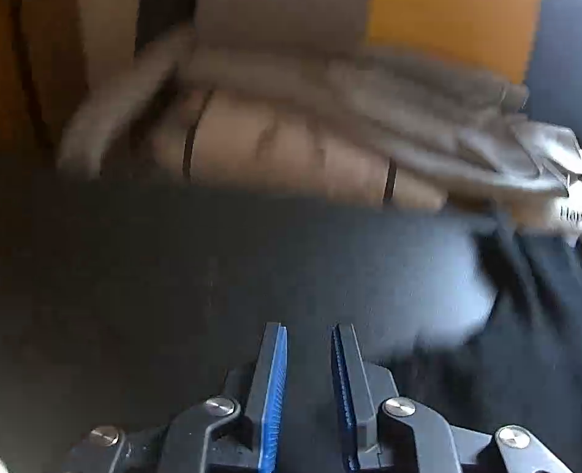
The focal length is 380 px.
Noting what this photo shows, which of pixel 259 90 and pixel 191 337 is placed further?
pixel 259 90

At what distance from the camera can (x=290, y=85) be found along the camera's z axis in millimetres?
658

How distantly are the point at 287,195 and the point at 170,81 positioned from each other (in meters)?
0.48

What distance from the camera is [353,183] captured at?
59.6 centimetres

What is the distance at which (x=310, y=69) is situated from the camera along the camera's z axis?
67.4cm

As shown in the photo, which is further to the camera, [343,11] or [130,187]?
[343,11]

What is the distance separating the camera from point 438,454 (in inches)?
2.46

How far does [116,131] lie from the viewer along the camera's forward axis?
51.1 cm

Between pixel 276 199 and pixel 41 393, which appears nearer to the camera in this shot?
pixel 41 393

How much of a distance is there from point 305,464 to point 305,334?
95mm

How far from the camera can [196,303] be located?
27.9cm

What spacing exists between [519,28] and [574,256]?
2.070ft

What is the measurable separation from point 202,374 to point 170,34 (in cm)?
84.1

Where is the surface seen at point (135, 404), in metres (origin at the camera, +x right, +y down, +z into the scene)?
(-0.104, 0.111, 0.219)

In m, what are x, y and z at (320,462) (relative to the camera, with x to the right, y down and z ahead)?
(0.017, 0.139, 0.204)

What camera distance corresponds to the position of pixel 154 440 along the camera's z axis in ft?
0.23

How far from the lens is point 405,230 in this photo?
0.35 metres
